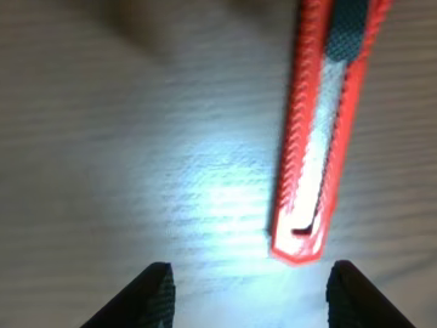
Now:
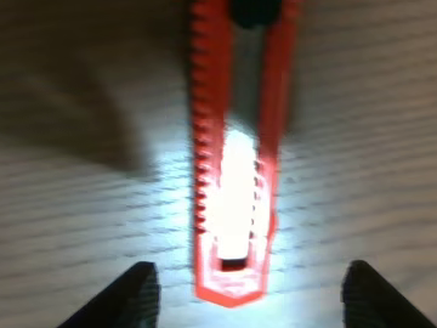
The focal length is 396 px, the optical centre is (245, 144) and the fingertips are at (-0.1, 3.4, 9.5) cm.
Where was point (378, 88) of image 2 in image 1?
[418, 108]
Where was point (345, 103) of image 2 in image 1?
[392, 117]
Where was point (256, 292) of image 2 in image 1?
[314, 255]
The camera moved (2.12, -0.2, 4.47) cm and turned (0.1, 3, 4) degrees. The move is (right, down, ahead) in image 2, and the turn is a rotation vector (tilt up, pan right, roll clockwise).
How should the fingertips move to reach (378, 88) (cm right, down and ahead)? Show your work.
Match in image 1: (418, 108)
Lens distortion: small, but the shift is too small to rely on once the turn is undone
Depth: about 12.0 cm
Right of the camera = (x - centre x) * depth / focal length = (378 - 245) * 12.0 / 396 = 4.0 cm
Down from the camera = (y - centre y) * depth / focal length = (88 - 144) * 12.0 / 396 = -1.7 cm
From the fingertips = (right, down, depth) - fingertips = (4.0, -1.7, 12.0) - (-0.1, 3.4, 9.5) = (4.1, -5.1, 2.5) cm
Would the fingertips close on that exact spot? no
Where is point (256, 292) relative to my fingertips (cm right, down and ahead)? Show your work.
Match in image 1: (314, 255)
Lens distortion: small
Without the rotation = (314, 255) rotated by (-0.1, -3, -4) degrees = (300, 251)
Parallax in x = 300 - 256 = 44 px
Pixels from centre = 300 - 245 = 55 px
Depth = (focal length * move right - pixels from centre * move ahead) / parallax = (396 * 2.12 - 55 * 4.47) / 44 = (839.52 - 245.85) / 44 = 593.67 / 44 = 13.5 cm
Right of the camera = (x - centre x) * depth / focal length = (256 - 245) * 13.5 / 396 = 0.4 cm
Down from the camera = (y - centre y) * depth / focal length = (292 - 144) * 13.5 / 396 = 5.0 cm
From the fingertips = (right, down, depth) - fingertips = (0.4, 5.0, 13.5) - (-0.1, 3.4, 9.5) = (0.5, 1.6, 4.0) cm
Would the fingertips close on that exact spot? no
